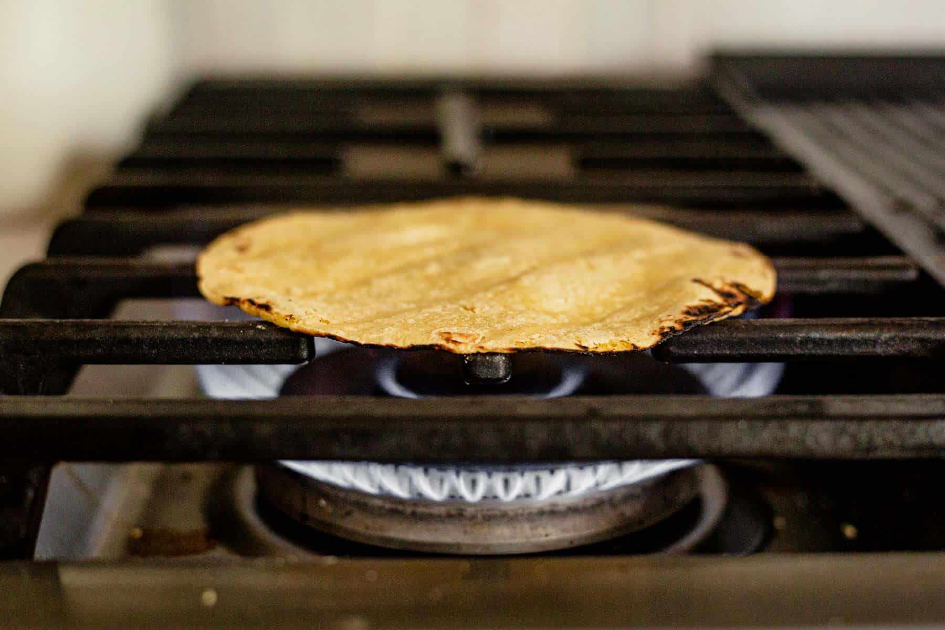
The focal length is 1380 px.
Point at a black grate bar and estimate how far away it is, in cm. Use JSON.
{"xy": [218, 222], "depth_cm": 39.8}
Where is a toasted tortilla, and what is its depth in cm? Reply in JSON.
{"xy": [480, 274], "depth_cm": 35.7}
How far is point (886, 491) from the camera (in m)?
0.33
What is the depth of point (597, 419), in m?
0.27
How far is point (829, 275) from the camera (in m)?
0.35
